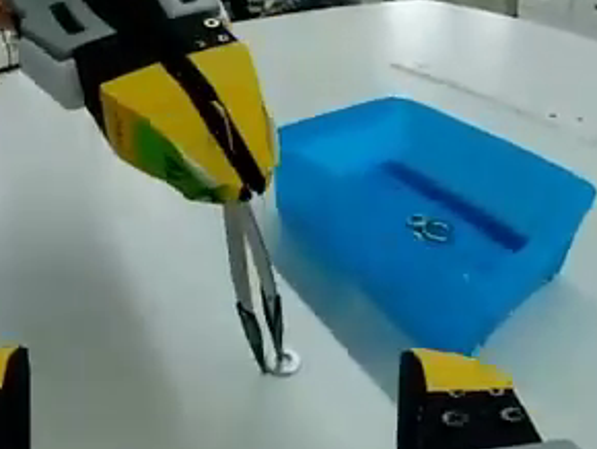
Tell me if the washer at (x=283, y=363) is nearer to the camera than 0.3 m.
a: Yes
b: No
a: Yes
Now determine: pixel (x=17, y=134) or pixel (x=19, y=254), which is farther from the camera?
a: pixel (x=17, y=134)
b: pixel (x=19, y=254)
a: pixel (x=17, y=134)
Pixel (x=311, y=89) is how far from the camera?
a: 0.231 m
b: 0.474 m
c: 0.331 m
b: 0.474 m
the depth at pixel (x=145, y=219)?
a: 0.275 m
b: 0.445 m
c: 0.170 m
a: 0.275 m
From the camera, how far is pixel (x=15, y=106)?
a: 0.222 m
b: 0.481 m
b: 0.481 m
